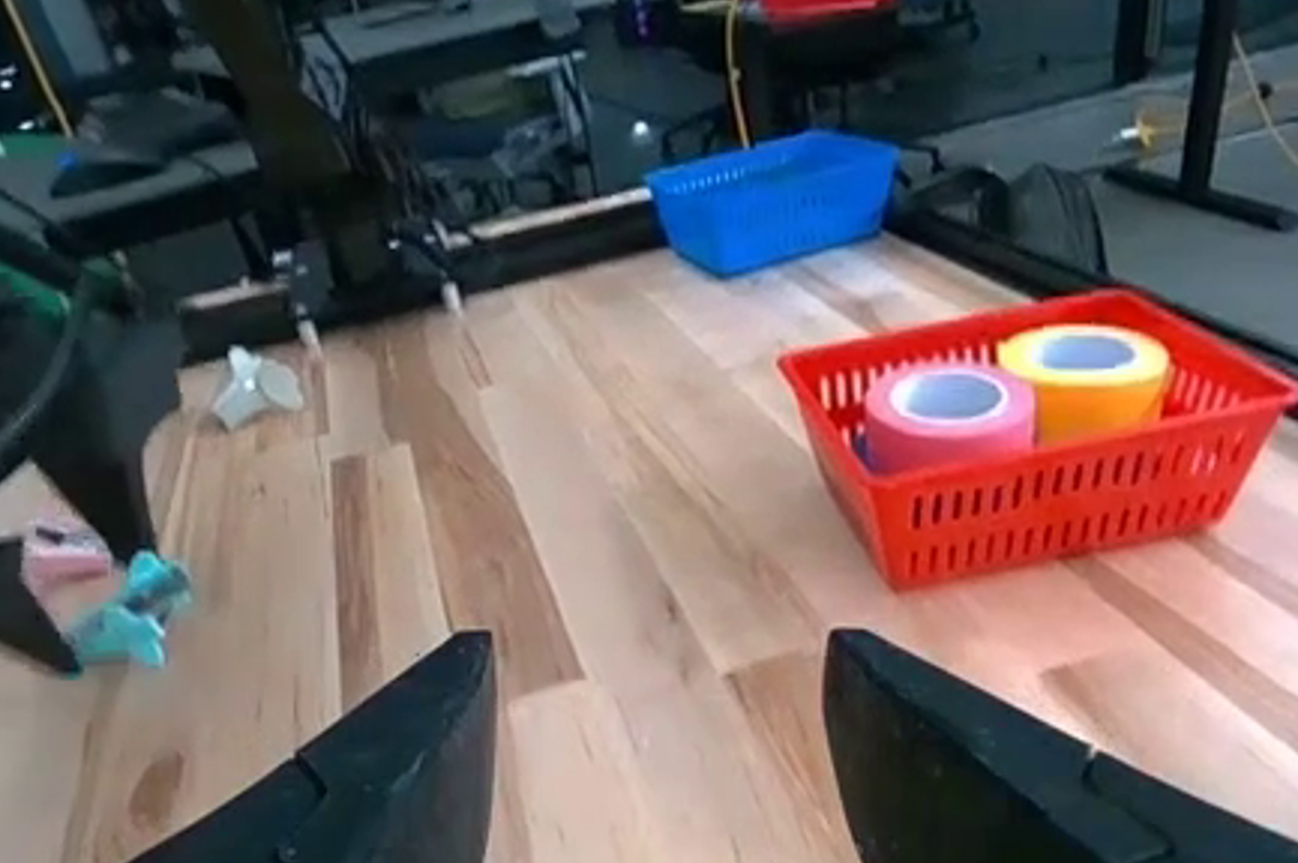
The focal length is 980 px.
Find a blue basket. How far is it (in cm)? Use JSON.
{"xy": [786, 199], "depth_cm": 65.3}
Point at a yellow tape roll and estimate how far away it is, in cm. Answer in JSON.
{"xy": [1092, 367], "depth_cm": 37.3}
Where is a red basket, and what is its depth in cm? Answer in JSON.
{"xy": [1134, 486], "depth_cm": 33.9}
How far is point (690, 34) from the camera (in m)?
2.87
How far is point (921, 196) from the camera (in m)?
0.67
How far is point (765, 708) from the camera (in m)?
0.32
